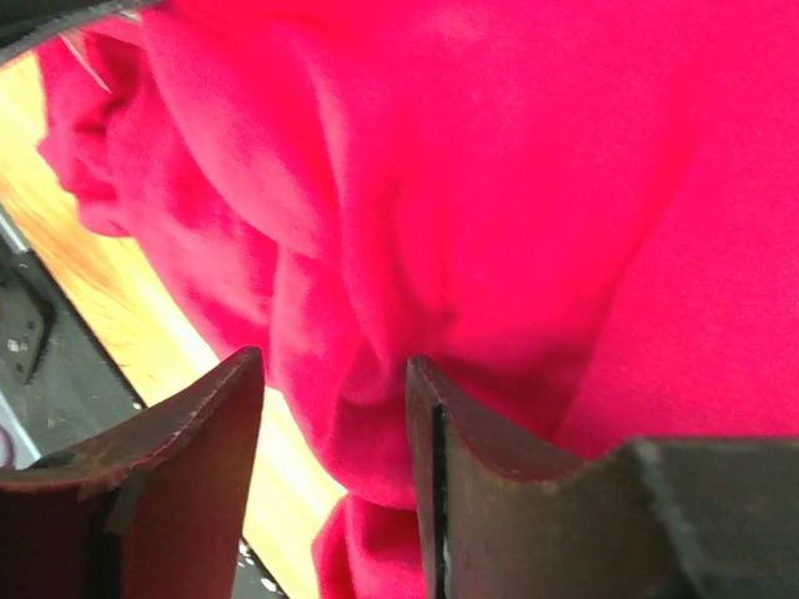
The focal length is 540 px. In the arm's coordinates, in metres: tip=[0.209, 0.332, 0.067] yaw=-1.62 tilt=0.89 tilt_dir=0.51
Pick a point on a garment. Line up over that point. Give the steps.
Garment: pixel (544, 192)
Going straight down, the gripper lands at: (341, 357)
Gap right in the image: about 0.053 m
Gap up in the image: about 0.046 m
Image right, in the arm's axes = (cos(yaw), sin(yaw)) = (cos(-1.62), sin(-1.62)) = (-0.049, -0.999)
Image up, in the arm's axes = (-sin(yaw), cos(yaw)) = (0.999, -0.049)
Move = gap right * image right + gap up * image up = 0.053 * (-0.049, -0.999) + 0.046 * (0.999, -0.049) = (0.043, -0.055) m
Target = tip + move = (0.209, 0.332) + (0.043, -0.055) = (0.252, 0.277) m
Length of the move = sqrt(0.043^2 + (-0.055)^2) = 0.070 m
Lined up already (within 0.02 m)? 0.070 >= 0.02, so no
